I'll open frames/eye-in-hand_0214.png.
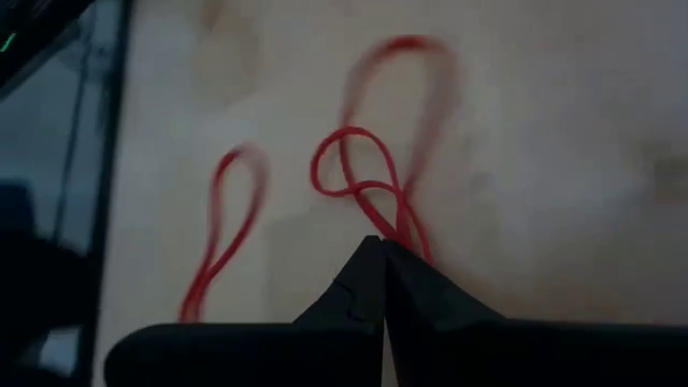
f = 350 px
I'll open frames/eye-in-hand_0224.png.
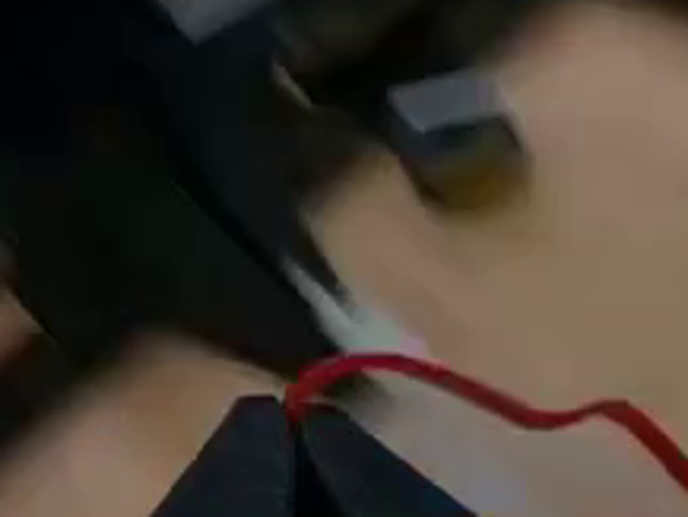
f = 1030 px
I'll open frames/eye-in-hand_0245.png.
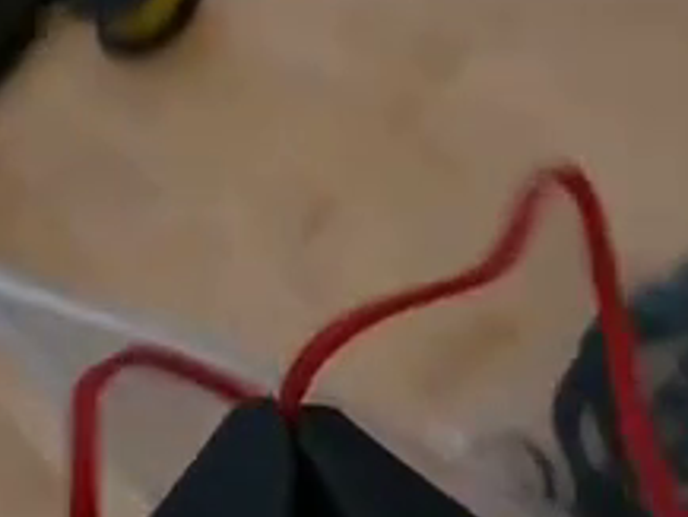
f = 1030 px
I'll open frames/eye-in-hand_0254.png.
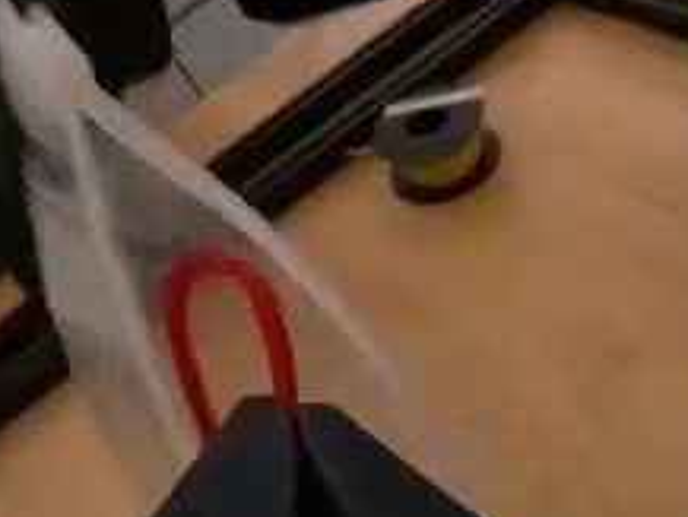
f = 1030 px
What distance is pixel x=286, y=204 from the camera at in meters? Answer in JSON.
{"result_m": 0.661}

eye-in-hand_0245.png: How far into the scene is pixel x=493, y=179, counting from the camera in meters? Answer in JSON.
{"result_m": 0.424}

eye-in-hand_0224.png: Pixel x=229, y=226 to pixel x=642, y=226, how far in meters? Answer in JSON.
{"result_m": 0.357}

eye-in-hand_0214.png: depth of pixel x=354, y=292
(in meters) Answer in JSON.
{"result_m": 0.070}

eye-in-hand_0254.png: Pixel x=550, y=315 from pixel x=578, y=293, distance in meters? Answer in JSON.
{"result_m": 0.018}

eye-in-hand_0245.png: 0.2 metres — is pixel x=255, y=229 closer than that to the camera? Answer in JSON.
{"result": false}

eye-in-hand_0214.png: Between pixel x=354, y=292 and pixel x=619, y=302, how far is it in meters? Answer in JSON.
{"result_m": 0.053}

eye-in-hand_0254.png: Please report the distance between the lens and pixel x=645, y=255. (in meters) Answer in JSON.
{"result_m": 0.520}

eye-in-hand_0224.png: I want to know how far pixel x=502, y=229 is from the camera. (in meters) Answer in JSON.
{"result_m": 0.554}

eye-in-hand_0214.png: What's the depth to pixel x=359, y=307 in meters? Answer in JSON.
{"result_m": 0.064}

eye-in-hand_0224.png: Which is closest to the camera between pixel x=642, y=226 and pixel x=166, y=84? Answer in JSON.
{"result": "pixel x=166, y=84"}

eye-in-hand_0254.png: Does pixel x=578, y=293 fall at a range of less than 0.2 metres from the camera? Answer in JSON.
{"result": false}

